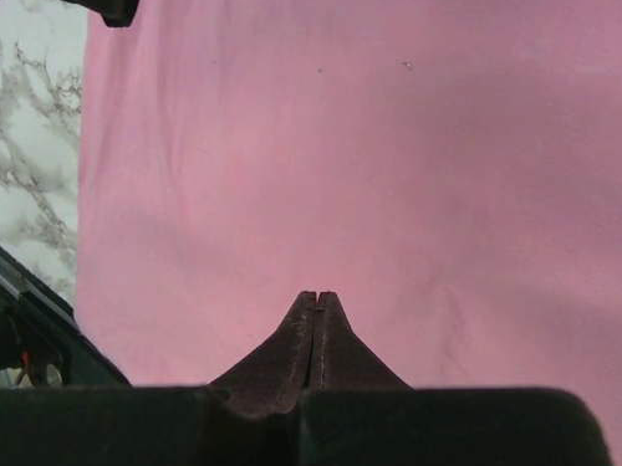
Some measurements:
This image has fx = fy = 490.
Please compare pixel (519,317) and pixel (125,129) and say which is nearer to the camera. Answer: pixel (519,317)
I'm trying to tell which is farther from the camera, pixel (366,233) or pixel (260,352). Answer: pixel (366,233)
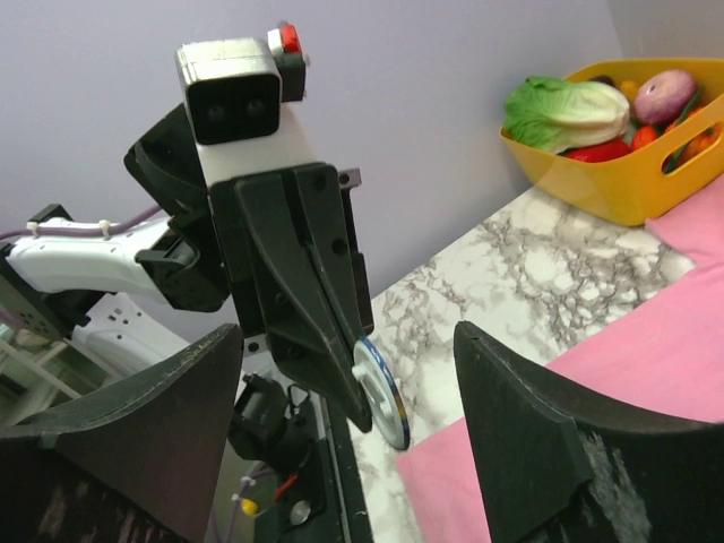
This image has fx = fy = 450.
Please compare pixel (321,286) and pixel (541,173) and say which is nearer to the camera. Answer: pixel (321,286)
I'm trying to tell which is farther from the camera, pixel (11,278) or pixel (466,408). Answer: pixel (11,278)
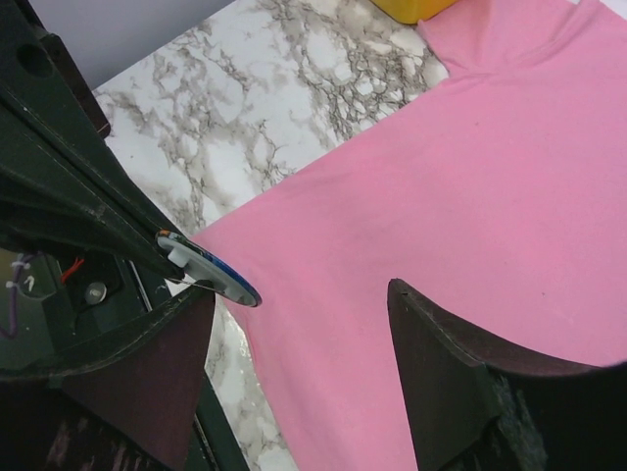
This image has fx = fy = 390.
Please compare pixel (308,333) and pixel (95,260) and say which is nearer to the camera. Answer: pixel (308,333)
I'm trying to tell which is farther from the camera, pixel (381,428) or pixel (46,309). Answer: pixel (46,309)
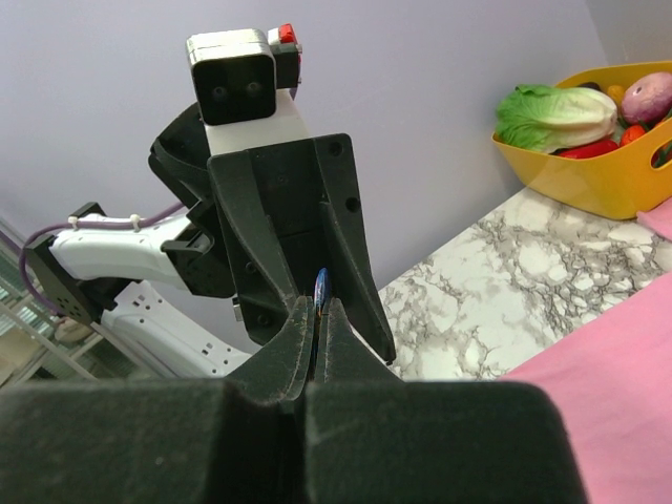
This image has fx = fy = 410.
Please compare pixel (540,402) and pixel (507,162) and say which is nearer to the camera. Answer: pixel (540,402)
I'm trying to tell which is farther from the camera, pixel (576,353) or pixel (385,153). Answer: pixel (385,153)
